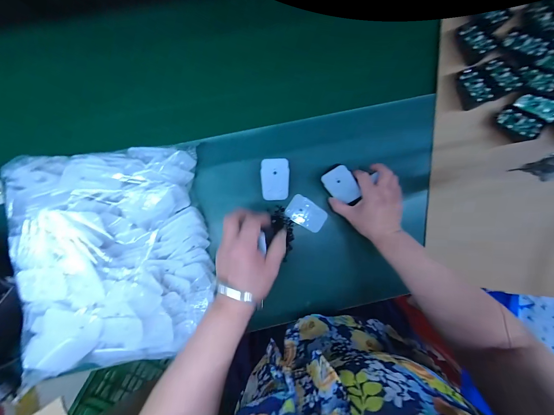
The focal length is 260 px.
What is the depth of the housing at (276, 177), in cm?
42.9
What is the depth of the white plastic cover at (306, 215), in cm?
46.3
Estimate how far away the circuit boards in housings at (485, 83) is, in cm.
44.7
